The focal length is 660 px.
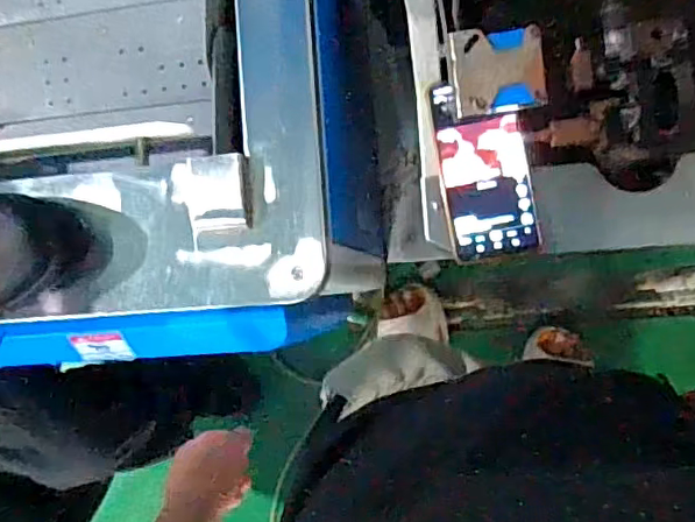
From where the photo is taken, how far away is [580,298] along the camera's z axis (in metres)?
1.380

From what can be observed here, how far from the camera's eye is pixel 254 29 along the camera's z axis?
28.62 inches

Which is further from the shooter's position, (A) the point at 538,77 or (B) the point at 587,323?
(B) the point at 587,323

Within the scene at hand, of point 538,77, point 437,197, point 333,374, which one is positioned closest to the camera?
point 538,77

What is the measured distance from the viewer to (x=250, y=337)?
80.8 centimetres

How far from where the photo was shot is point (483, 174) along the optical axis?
0.605 meters

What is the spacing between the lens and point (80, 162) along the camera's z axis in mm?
845

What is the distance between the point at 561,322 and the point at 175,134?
0.954m

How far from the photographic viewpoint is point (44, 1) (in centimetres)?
82.3

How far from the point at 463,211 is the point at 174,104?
0.399 metres

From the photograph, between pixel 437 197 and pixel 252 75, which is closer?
pixel 437 197

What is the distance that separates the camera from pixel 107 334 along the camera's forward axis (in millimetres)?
778

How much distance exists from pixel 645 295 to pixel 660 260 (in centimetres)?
7.9

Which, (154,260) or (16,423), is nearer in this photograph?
(154,260)

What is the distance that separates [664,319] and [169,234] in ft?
3.564

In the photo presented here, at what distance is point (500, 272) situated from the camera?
4.575 ft

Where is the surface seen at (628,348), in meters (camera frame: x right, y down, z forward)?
(0.587, 0.184, 1.386)

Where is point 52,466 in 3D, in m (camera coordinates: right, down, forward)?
(-0.410, 0.286, 0.922)

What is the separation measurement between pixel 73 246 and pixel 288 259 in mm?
239

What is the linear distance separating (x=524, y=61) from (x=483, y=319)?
40.04 inches

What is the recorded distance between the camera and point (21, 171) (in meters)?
0.836

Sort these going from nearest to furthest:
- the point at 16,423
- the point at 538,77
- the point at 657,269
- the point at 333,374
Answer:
the point at 538,77 < the point at 333,374 < the point at 16,423 < the point at 657,269

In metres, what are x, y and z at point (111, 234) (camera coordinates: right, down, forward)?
(-0.261, -0.029, 0.731)
